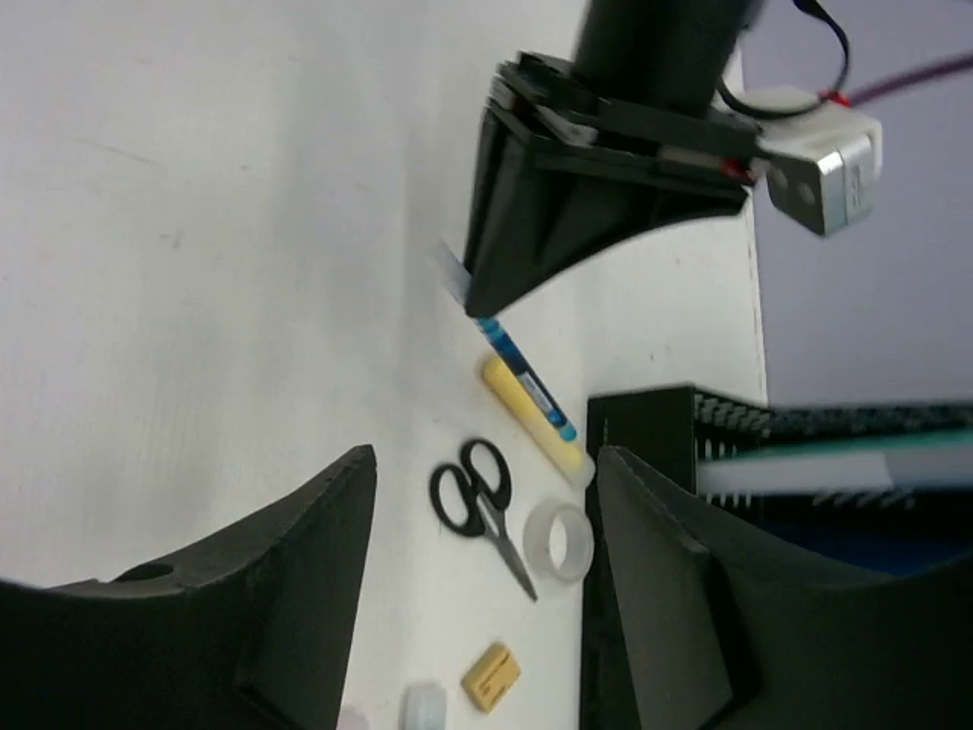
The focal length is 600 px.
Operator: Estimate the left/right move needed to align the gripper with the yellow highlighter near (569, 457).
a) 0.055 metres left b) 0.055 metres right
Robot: b)
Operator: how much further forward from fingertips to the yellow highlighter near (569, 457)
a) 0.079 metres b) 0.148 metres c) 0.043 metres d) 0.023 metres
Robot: b)
